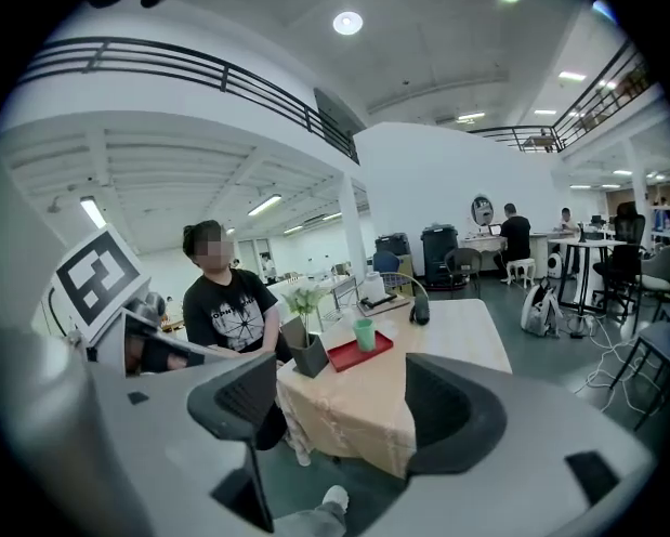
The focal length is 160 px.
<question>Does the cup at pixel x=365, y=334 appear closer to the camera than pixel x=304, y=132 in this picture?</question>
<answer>yes</answer>
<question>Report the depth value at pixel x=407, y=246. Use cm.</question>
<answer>roughly 267.4 cm</answer>
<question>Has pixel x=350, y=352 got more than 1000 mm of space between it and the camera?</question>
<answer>no</answer>
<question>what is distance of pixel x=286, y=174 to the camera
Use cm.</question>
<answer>roughly 259.3 cm</answer>
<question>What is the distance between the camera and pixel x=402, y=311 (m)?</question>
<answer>roughly 0.679 m</answer>
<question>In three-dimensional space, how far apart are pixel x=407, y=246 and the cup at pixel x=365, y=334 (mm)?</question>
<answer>roughly 2583 mm</answer>
